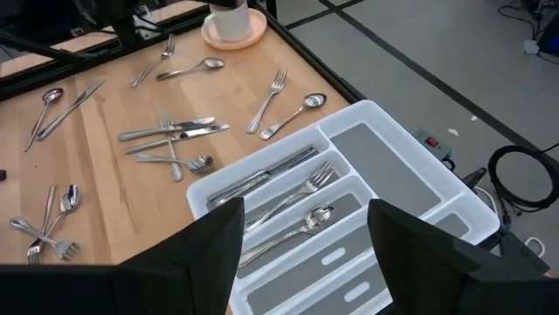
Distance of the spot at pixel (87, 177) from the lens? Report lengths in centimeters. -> 56.1 cm
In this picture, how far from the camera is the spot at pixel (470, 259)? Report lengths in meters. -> 0.063 m
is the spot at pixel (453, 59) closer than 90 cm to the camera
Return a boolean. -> False
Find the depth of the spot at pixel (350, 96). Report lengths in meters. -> 0.610 m
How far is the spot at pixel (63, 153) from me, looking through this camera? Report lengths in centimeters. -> 60.1 cm
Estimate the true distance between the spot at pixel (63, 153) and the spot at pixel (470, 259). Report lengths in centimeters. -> 74.1 cm
